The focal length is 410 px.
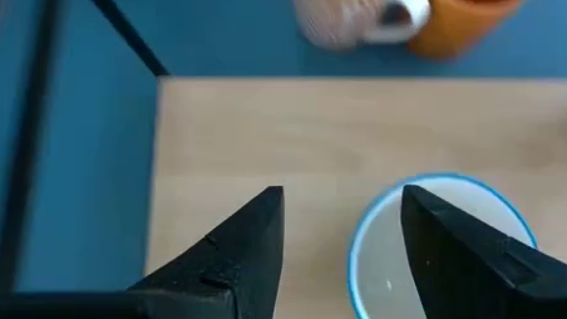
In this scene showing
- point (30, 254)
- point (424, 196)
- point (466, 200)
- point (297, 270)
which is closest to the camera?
point (424, 196)

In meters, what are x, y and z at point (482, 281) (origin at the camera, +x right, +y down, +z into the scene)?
(0.034, 0.021, 0.068)

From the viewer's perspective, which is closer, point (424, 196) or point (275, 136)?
point (424, 196)

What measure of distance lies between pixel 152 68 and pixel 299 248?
196 millimetres

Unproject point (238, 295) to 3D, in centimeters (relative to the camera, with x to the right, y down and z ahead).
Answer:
(-0.6, 2.0, 6.2)

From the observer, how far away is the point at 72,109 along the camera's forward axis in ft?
1.129

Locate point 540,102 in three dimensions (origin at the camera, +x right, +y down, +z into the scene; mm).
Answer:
(202, -45, 304)

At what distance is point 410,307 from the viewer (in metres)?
0.178

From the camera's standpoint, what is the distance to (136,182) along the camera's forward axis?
32.9 cm

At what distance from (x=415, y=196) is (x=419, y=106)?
224 mm

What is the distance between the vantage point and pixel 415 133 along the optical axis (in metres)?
0.299

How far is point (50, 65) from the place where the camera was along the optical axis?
352 millimetres

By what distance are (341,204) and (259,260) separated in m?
0.219

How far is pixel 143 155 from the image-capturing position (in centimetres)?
33.4

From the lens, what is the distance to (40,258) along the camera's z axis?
32.0 cm

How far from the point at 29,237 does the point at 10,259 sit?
0.018 metres

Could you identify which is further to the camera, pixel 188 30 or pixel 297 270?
pixel 188 30

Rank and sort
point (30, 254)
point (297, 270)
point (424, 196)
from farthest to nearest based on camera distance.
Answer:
point (30, 254)
point (297, 270)
point (424, 196)

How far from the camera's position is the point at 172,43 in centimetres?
35.6

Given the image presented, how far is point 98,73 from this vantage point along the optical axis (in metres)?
0.350

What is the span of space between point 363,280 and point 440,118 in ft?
0.564

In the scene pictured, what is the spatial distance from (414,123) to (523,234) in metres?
0.142

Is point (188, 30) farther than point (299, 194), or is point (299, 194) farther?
point (188, 30)
